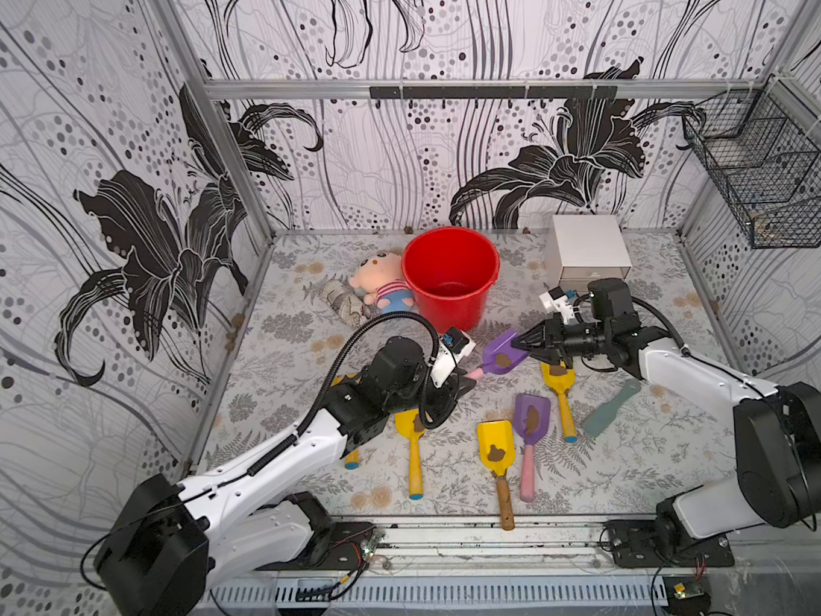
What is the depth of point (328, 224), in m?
1.253
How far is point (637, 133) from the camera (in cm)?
104.8
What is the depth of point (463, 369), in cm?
78.9
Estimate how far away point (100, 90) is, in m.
0.682
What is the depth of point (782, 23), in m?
0.858
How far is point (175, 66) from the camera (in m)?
0.866
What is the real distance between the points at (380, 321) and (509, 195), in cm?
69.0
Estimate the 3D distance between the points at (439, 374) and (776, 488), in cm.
43.2
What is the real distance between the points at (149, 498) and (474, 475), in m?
0.550
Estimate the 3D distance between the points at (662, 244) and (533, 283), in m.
0.397
